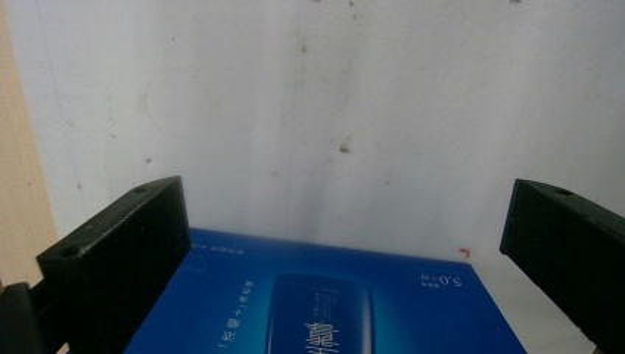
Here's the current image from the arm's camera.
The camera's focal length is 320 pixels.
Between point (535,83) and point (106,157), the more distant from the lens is point (106,157).
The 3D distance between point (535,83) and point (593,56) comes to 1.4in.
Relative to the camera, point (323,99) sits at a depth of 9.0in.
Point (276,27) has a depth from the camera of 8.4in.
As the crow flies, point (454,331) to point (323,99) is 6.9in.
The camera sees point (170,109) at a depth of 9.4in.
